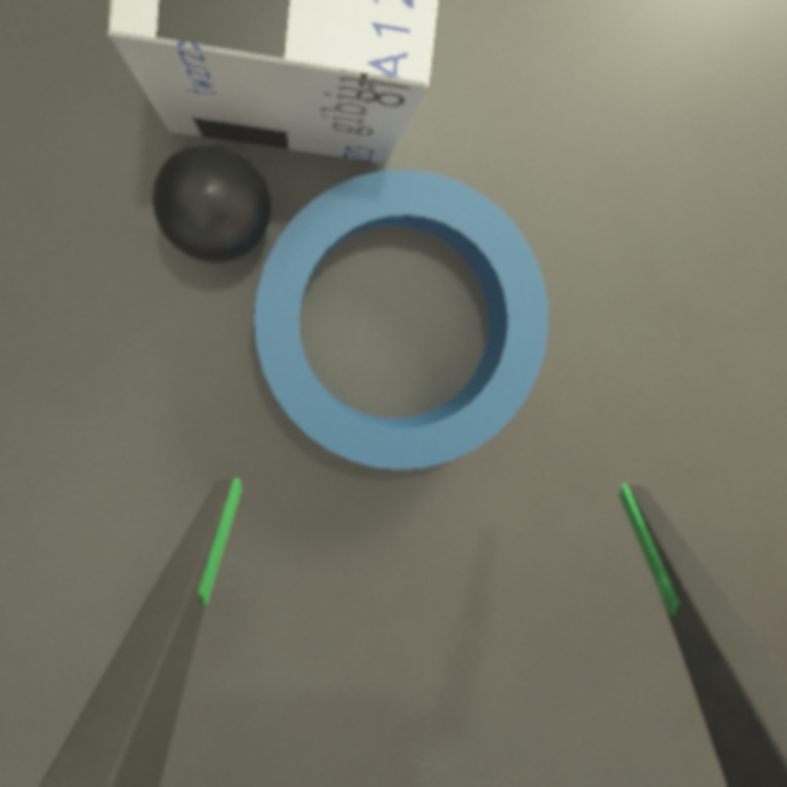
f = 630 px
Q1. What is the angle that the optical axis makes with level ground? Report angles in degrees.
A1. around 80 deg

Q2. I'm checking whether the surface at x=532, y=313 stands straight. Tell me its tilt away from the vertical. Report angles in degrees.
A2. around 90 deg

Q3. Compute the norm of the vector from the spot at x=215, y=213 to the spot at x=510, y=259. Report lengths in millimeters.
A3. around 104 mm

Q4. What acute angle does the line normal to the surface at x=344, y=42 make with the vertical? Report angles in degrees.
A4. around 0 deg

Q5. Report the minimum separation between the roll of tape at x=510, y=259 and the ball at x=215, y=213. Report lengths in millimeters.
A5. around 5 mm

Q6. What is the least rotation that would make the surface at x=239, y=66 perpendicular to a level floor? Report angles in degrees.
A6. around 1 deg

